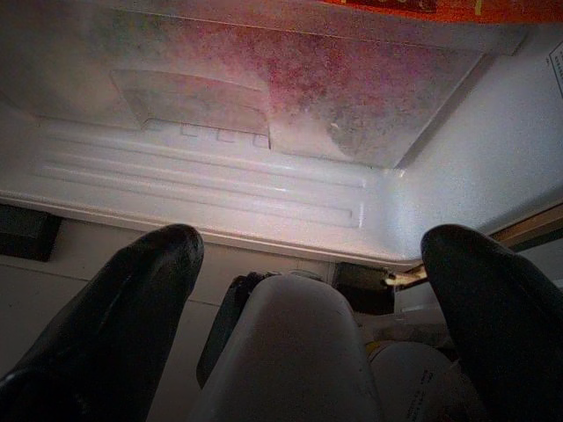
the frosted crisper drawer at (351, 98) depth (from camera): 33 centimeters
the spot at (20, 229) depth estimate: 49 centimeters
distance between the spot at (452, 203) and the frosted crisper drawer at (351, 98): 14 centimeters
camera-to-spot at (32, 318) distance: 49 centimeters
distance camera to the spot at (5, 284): 51 centimeters
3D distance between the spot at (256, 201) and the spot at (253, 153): 6 centimeters
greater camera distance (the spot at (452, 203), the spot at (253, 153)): the spot at (253, 153)
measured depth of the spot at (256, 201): 44 centimeters
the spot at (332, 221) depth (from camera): 44 centimeters
